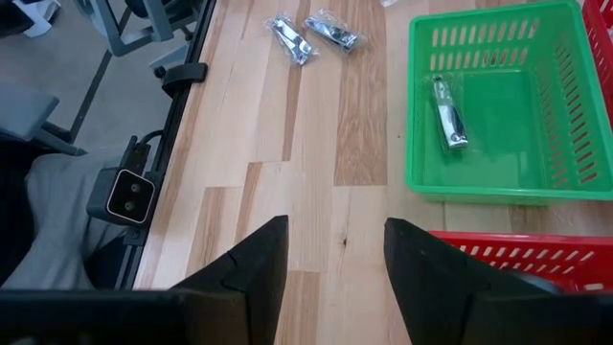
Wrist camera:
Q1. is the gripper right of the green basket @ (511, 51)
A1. No

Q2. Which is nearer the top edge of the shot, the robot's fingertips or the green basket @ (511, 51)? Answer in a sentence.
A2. The green basket @ (511, 51) is closer to the top edge than the robot's fingertips.

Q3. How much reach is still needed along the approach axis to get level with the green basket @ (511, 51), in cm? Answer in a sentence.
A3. To be level with the green basket @ (511, 51), the gripper must still advance 18.1 centimeters.

